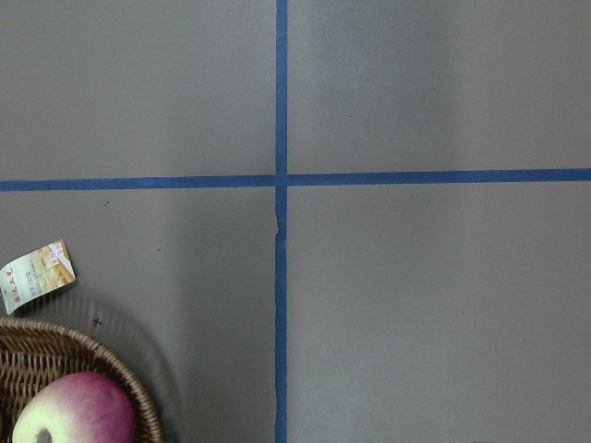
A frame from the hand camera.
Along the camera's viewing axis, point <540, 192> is 34.9 cm out.
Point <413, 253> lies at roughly 35.7 cm from the camera.
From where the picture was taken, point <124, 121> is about 39.0 cm away.
